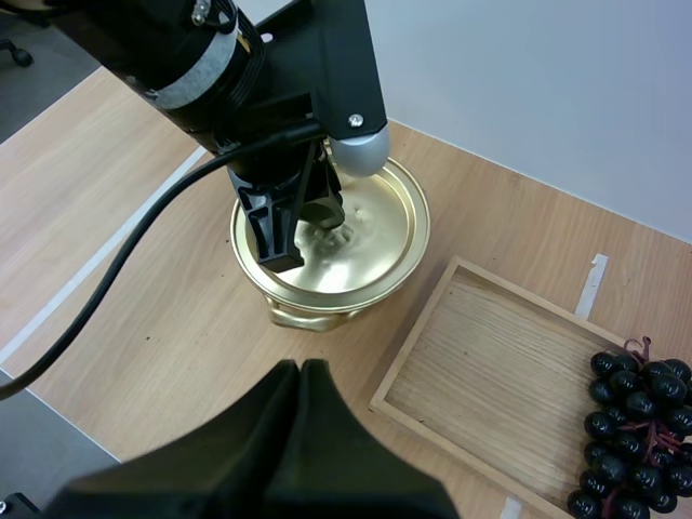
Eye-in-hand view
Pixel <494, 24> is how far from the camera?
Roughly 35.6 cm
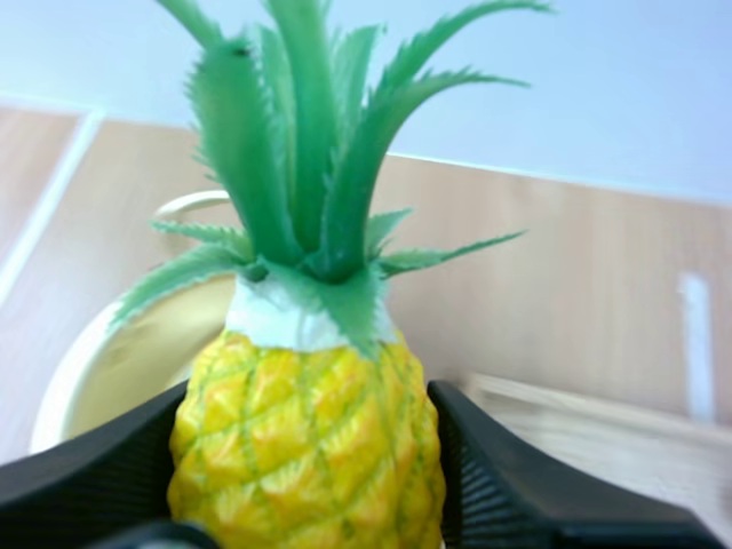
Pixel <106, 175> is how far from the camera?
Roughly 33.6 cm
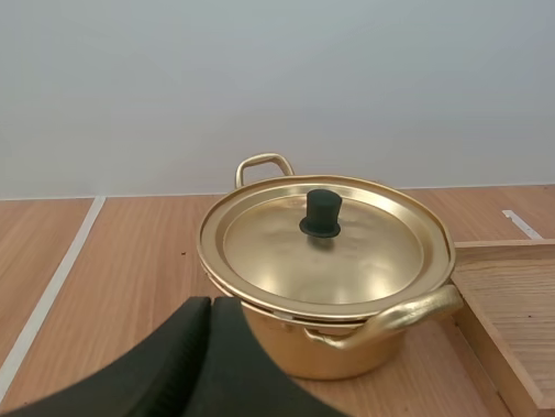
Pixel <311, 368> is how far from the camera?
Roughly 26.3 cm
